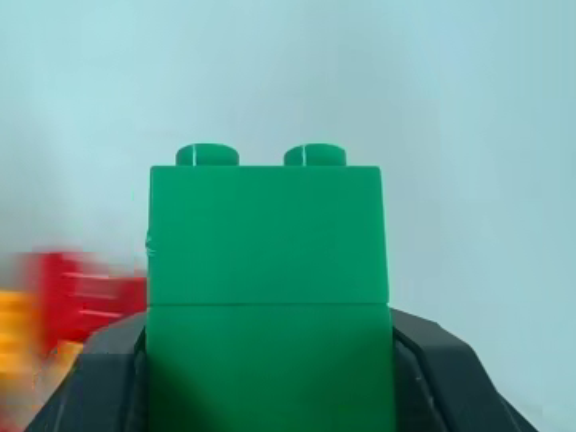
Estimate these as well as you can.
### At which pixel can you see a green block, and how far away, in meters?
<265, 314>, 0.082 m

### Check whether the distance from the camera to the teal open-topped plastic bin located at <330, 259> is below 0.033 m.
not in this picture

